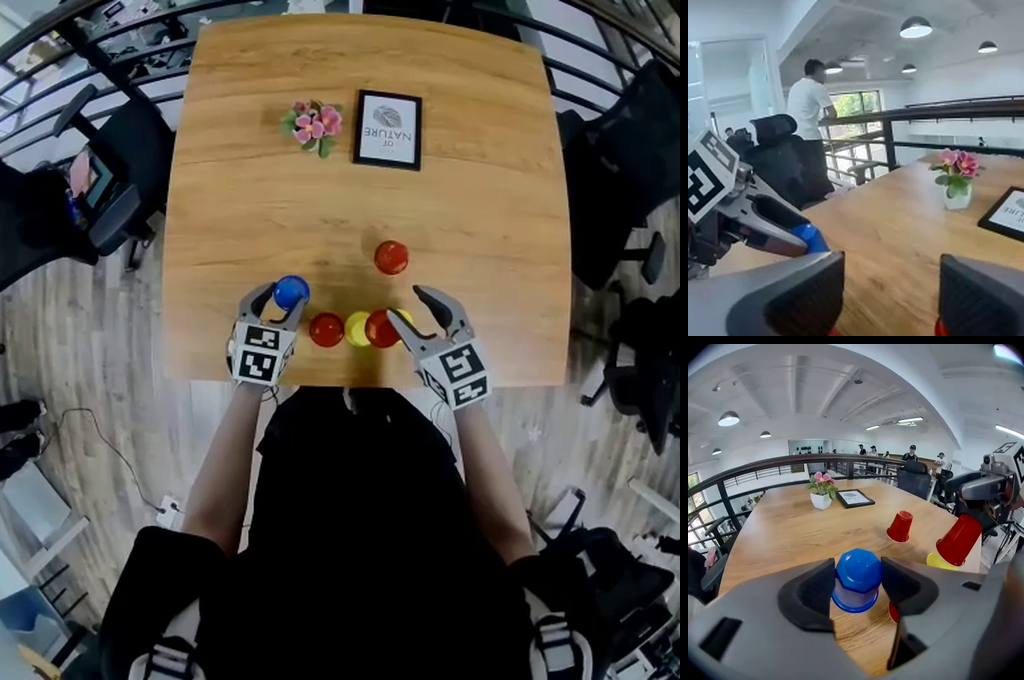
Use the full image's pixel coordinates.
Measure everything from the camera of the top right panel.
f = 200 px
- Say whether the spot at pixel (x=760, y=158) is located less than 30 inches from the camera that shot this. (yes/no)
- No.
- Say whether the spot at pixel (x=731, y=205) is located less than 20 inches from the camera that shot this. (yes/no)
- Yes.
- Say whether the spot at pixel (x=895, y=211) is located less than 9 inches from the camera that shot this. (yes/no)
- No.
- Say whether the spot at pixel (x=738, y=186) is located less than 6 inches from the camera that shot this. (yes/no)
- No.
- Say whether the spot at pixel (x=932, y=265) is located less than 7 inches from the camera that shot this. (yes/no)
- No.
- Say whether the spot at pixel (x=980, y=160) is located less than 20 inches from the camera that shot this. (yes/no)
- No.
